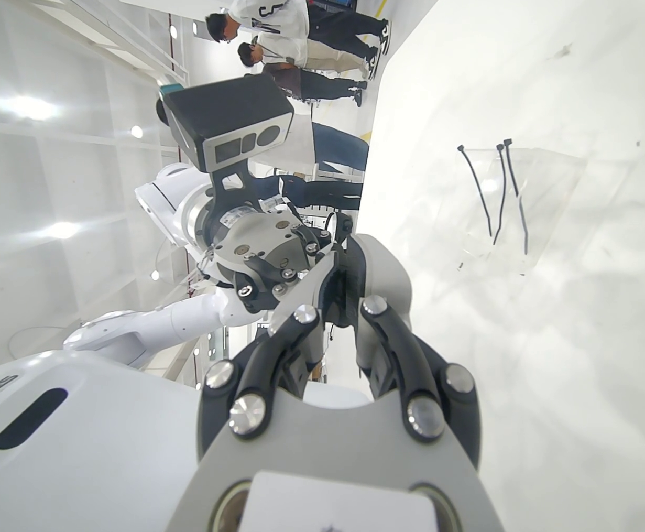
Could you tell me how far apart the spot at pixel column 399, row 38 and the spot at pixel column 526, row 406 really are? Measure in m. Approximately 3.17 m.
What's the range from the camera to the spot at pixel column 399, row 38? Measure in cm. I'd estimate 214 cm.
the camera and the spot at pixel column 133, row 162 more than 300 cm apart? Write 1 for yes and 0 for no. 1
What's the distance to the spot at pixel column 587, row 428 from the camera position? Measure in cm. That's 15 cm.
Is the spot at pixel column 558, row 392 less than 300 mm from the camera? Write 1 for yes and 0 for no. 1
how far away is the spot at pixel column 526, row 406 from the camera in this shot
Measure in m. Roughly 0.19 m.
